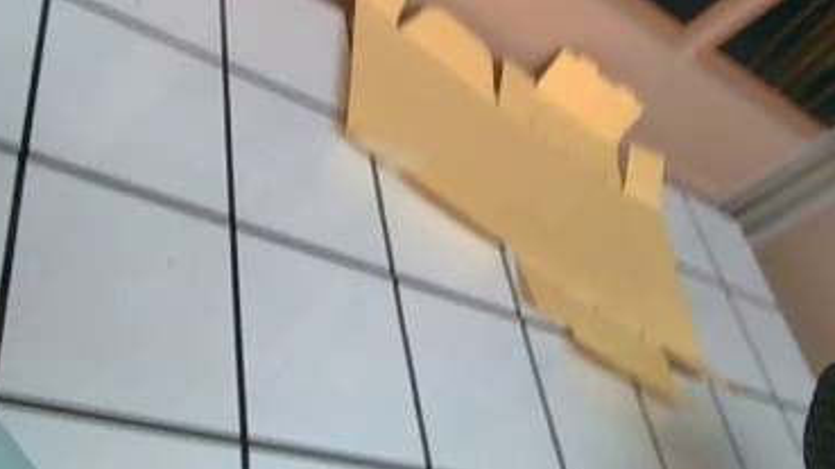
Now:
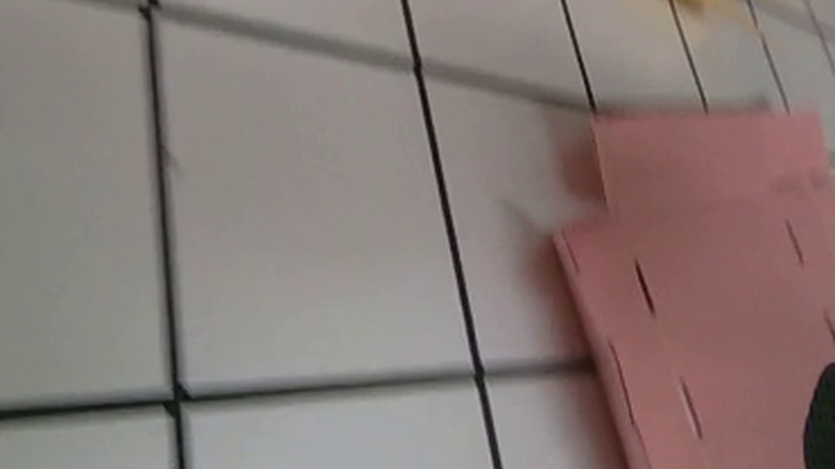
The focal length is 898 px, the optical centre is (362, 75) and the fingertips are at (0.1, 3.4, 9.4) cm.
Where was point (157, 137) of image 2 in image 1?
out of view
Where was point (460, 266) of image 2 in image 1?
out of view
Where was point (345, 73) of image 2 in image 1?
out of view
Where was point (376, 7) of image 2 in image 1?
[399, 428]
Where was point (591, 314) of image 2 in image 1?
out of view
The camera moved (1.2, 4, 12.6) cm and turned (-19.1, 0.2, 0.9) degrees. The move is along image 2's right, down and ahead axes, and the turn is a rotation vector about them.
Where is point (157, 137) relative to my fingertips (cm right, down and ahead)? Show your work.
In image 1: out of view, so can't triangulate
Depth by eye ≈ 22.3 cm
Right of the camera = (x - centre x) · depth / focal length = (157 - 362) · 22.3 / 898 = -5.1 cm
Down from the camera = (y - centre y) · depth / focal length = (137 - 75) · 22.3 / 898 = 1.5 cm
Offset = (right, down, depth) - fingertips = (-5.1, 1.5, 22.3) - (0.1, 3.4, 9.4) = (-5.2, -1.9, 12.9) cm
If I closed now, would that point be between the fingertips? no
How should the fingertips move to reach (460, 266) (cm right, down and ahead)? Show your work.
In image 1: out of view, so can't triangulate
Depth by eye ≈ 27.6 cm
Right of the camera = (x - centre x) · depth / focal length = (460 - 362) · 27.6 / 898 = 3.0 cm
Down from the camera = (y - centre y) · depth / focal length = (266 - 75) · 27.6 / 898 = 5.9 cm
Offset = (right, down, depth) - fingertips = (3.0, 5.9, 27.6) - (0.1, 3.4, 9.4) = (2.9, 2.5, 18.2) cm
If I closed now, would that point be between the fingertips? no
